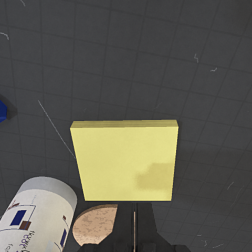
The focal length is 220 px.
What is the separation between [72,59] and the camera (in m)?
0.143

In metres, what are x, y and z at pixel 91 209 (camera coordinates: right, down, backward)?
(-0.034, 0.084, -0.218)

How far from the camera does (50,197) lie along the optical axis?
184 mm

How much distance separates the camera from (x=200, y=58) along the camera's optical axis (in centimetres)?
13.8

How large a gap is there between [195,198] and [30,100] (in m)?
0.169

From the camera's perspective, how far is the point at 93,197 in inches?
7.77

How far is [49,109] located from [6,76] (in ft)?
0.116

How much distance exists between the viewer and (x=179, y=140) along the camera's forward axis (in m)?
0.173

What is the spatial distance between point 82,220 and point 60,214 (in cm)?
5.2

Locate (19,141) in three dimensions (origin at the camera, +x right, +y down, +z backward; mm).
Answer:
(-87, 13, -180)

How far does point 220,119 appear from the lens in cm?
16.1

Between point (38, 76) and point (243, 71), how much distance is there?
13.8cm

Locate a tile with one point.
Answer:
[126,158]

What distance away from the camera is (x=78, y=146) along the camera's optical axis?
0.168 metres

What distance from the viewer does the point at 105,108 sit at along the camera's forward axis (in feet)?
0.527
